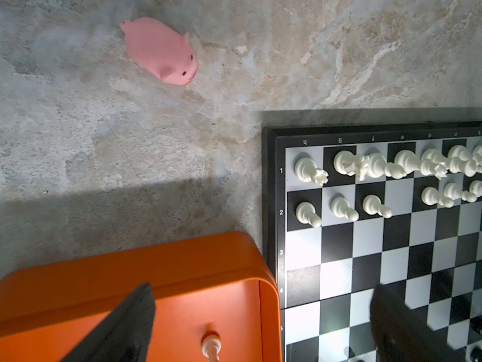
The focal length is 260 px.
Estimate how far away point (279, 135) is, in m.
0.201
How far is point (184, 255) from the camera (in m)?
0.187
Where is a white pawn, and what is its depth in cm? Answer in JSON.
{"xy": [374, 208], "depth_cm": 22.2}
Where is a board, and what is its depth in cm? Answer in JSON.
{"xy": [431, 251], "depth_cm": 26.3}
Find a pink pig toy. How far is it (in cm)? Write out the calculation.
Location: (159, 48)
Endpoints: (149, 71), (167, 27)
Size in pixels = √((167 − 149)² + (71 − 27)²) = 48 px
True size ≈ 2.8 cm
Depth = focal length × true size ÷ size in pixels = 260 × 2.8 ÷ 48 = 15.2 cm
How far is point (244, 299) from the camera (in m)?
0.225
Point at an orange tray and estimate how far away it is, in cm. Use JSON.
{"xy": [211, 279], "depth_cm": 16.0}
